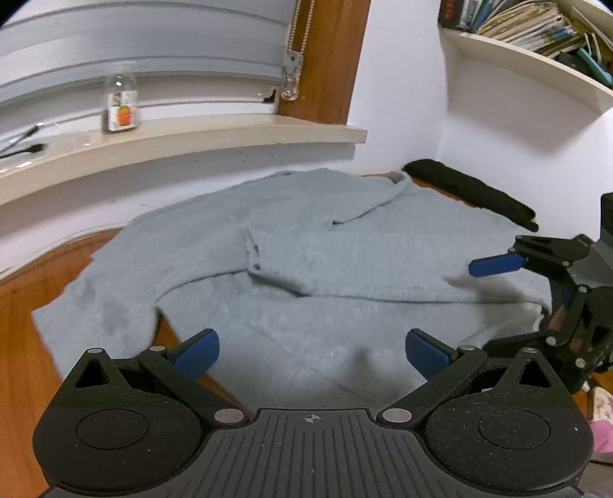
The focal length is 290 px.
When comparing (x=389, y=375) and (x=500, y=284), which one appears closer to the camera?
(x=389, y=375)

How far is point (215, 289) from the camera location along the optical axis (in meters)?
0.219

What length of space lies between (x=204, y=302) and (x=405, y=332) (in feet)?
0.553

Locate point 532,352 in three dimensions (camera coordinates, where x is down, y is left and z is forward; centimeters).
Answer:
(3.4, -7.9, 7.9)

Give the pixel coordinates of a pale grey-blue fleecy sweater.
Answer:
(306, 269)

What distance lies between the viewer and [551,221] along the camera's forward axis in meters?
0.735

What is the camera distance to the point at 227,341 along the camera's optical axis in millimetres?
193

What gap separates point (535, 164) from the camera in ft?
2.321

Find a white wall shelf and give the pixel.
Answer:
(536, 56)

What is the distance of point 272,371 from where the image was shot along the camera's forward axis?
183 millimetres

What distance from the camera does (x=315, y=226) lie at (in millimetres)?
356

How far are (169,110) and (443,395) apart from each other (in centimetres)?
45.8

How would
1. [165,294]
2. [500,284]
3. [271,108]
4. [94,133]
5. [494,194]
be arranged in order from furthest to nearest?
[494,194] > [271,108] > [500,284] > [94,133] > [165,294]

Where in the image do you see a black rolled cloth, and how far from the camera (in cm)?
[471, 191], 67.6 cm

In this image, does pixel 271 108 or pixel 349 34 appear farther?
pixel 271 108

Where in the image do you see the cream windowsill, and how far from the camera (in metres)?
(230, 134), 0.312 metres

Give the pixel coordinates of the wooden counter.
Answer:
(22, 344)

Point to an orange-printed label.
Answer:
[121,103]

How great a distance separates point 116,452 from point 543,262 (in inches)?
12.24

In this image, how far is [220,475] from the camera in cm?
4.0

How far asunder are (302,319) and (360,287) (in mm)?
75

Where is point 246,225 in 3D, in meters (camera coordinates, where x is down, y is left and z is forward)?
(-0.039, 0.077, 0.309)

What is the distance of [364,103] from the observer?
0.523 m
